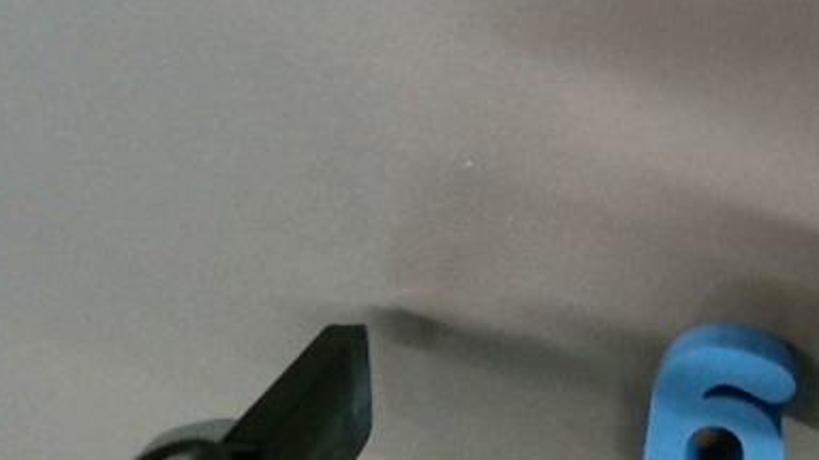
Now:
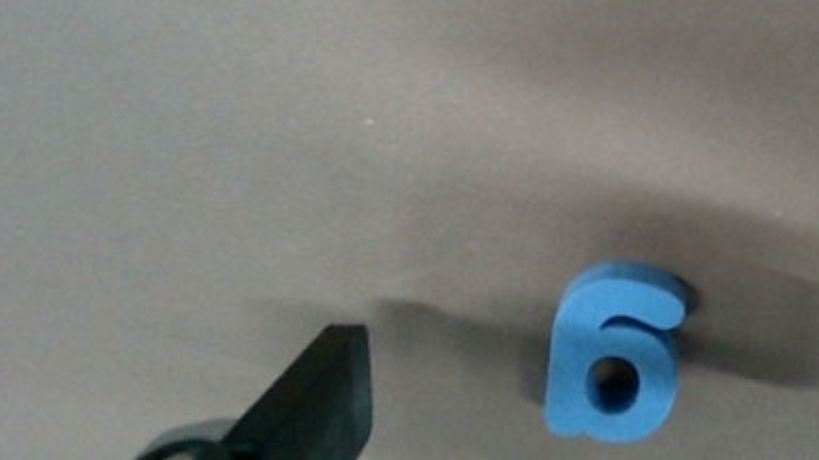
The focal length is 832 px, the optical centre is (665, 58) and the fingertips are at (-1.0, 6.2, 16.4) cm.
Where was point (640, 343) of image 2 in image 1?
[746, 415]
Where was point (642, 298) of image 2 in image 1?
[750, 369]
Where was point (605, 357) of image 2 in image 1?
[707, 427]
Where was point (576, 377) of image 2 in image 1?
[676, 444]
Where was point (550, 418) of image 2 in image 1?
out of view
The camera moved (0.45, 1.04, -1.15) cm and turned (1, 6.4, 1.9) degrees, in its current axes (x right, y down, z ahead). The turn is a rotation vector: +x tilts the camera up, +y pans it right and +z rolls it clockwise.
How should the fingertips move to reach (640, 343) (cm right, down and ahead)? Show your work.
In image 1: (746, 415)
Lens distortion: small
Without the rotation = (746, 415) rotated by (-1, -6.4, -1.9) degrees = (665, 429)
Shift in y = 429 - 343 = 86 px
Pixels from centre = 429 - 58 = 371 px
Depth = (focal length · move down - pixels from centre · move ahead) / shift = (832 · 1.04 - 371 · (-1.15)) / 86 = (865.28 - (-426.65)) / 86 = 1291.93 / 86 = 15.0 cm
Right of the camera = (x - centre x) · depth / focal length = (640 - 665) · 15.0 / 832 = -0.5 cm
Down from the camera = (y - centre y) · depth / focal length = (343 - 58) · 15.0 / 832 = 5.1 cm
Offset = (right, down, depth) - fingertips = (-0.5, 5.1, 15.0) - (-1.0, 6.2, 16.4) = (0.5, -1.1, -1.4) cm
If I closed now, would that point be between the fingertips? maybe
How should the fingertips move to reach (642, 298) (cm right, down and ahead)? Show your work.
In image 1: (750, 369)
Lens distortion: small
Without the rotation = (750, 369) rotated by (-1, -6.4, -1.9) degrees = (668, 382)
Shift in y = 382 - 298 = 84 px
Pixels from centre = 382 - 58 = 324 px
Depth = (focal length · move down - pixels from centre · move ahead) / shift = (832 · 1.04 - 324 · (-1.15)) / 84 = (865.28 - (-372.6)) / 84 = 1237.88 / 84 = 14.7 cm
Right of the camera = (x - centre x) · depth / focal length = (642 - 665) · 14.7 / 832 = -0.4 cm
Down from the camera = (y - centre y) · depth / focal length = (298 - 58) · 14.7 / 832 = 4.2 cm
Offset = (right, down, depth) - fingertips = (-0.4, 4.2, 14.7) - (-1.0, 6.2, 16.4) = (0.6, -2.0, -1.7) cm
If I closed now, would that point be between the fingertips? no
